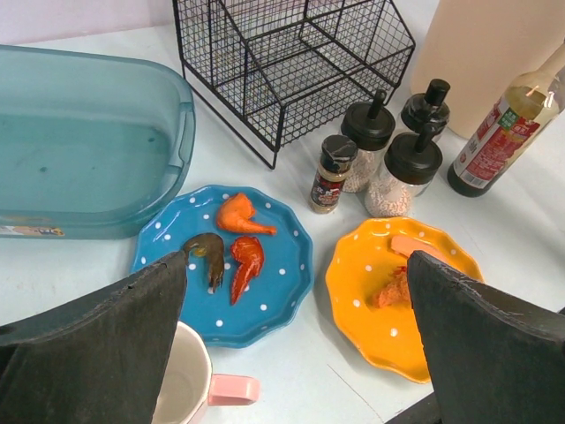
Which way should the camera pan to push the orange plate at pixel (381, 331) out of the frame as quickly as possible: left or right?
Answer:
left
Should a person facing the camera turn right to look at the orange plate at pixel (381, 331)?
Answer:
no
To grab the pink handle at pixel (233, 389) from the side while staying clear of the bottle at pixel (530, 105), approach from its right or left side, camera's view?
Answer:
left
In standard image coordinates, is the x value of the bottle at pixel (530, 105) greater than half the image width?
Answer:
yes
